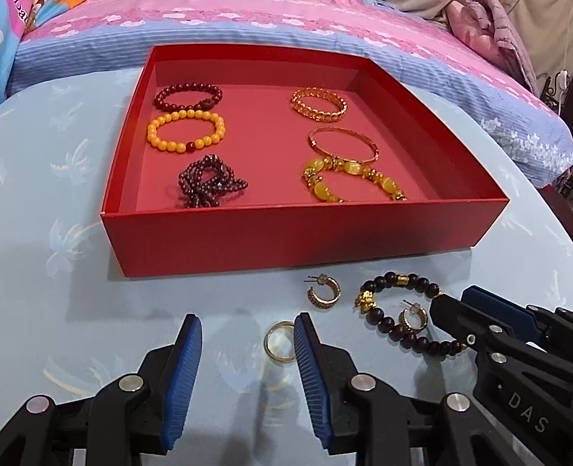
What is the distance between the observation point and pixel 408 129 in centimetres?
27.7

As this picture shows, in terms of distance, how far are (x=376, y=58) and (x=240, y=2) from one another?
313 mm

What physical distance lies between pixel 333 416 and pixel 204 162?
17.6 centimetres

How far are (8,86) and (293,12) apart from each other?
52.2 centimetres

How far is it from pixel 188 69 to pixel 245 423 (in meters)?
0.31

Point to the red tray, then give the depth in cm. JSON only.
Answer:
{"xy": [299, 238], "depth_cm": 15.5}

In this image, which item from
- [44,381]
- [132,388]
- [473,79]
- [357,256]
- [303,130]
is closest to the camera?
[132,388]

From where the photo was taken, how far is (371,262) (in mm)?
190

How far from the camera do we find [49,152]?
8.16 inches

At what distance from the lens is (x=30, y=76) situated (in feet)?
1.04

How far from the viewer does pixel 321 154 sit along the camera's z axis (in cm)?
25.3

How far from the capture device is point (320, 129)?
0.28 meters

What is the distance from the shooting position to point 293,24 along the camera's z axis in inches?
17.32

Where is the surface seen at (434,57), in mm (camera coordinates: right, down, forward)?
(293, -332, 507)

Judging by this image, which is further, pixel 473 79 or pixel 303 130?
pixel 473 79

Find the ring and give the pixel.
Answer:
[279, 347]

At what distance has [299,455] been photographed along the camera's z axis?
0.12 m

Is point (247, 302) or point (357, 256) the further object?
point (357, 256)

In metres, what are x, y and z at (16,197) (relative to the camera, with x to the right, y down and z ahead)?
(-0.192, -0.027, 0.171)
